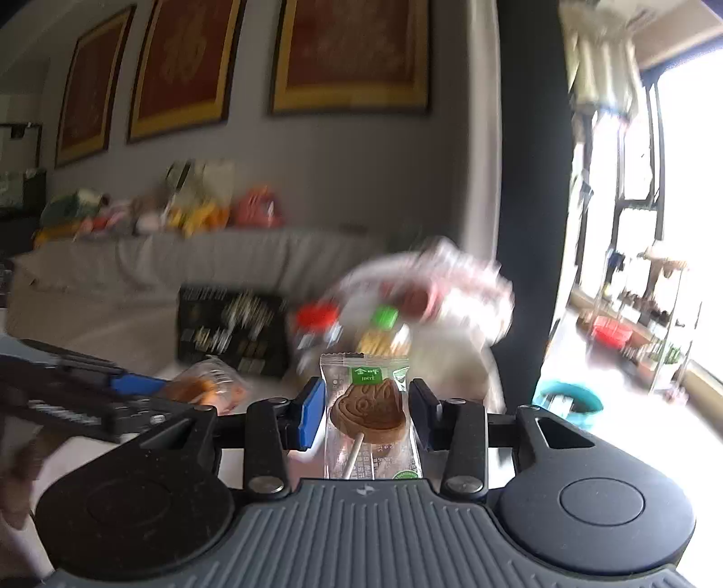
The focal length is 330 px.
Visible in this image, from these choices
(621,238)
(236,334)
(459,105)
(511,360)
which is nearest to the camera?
(236,334)

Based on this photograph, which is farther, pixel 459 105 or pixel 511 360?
pixel 511 360

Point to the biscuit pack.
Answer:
[206,388]

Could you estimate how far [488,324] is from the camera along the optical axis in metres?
0.601

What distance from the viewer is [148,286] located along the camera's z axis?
4.225 ft

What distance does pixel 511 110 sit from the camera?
887 mm

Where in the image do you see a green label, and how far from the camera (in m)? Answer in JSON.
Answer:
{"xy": [367, 375], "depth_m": 0.153}

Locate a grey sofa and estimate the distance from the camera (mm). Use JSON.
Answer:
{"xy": [180, 262], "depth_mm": 1258}

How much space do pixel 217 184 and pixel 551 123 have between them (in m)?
1.348

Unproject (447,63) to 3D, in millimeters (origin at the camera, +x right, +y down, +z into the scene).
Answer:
(325, -953, 1061)

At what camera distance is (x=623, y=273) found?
82.16 inches

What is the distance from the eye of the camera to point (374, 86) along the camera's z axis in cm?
119.8

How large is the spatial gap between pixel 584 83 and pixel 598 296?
6.104 feet

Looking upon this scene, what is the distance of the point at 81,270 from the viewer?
1.321 meters

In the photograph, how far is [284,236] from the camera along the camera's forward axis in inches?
46.82

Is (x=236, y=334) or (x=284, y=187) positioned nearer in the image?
(x=236, y=334)

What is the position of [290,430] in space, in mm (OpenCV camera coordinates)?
(-23, 39, 96)

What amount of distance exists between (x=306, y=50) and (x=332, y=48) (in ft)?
0.394

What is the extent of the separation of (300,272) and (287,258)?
0.074 metres

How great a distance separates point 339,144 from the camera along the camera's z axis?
1.285 m
